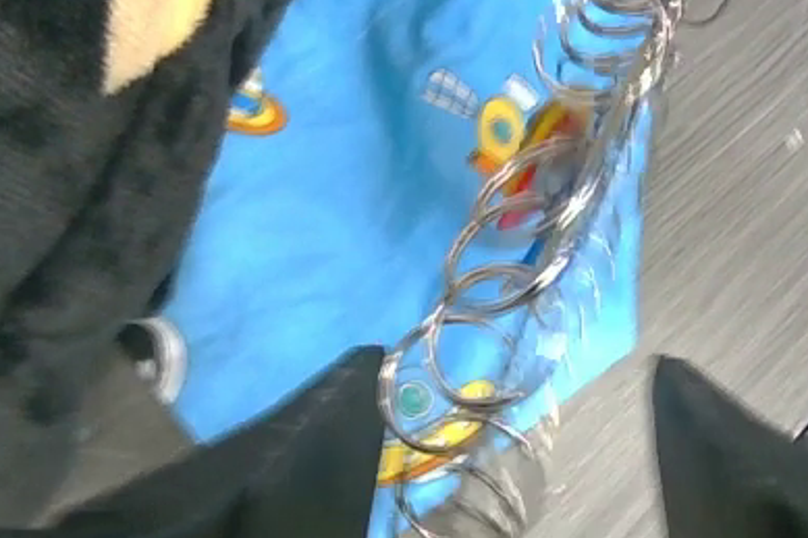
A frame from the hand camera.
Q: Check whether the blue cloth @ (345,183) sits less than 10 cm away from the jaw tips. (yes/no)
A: no
